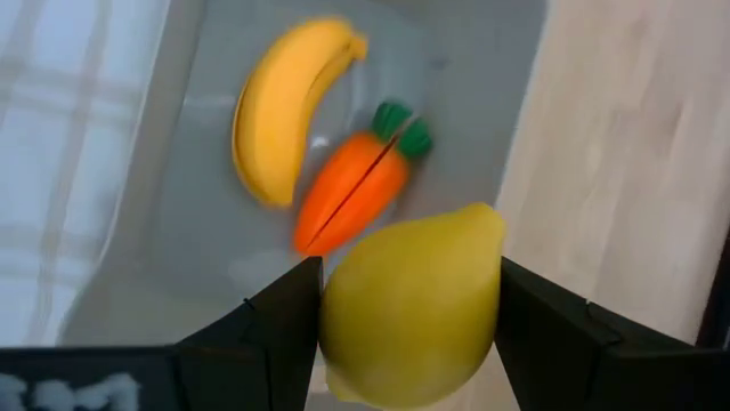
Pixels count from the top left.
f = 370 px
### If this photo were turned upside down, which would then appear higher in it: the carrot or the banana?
the carrot

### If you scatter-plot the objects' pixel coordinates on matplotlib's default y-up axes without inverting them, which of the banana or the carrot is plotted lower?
the banana

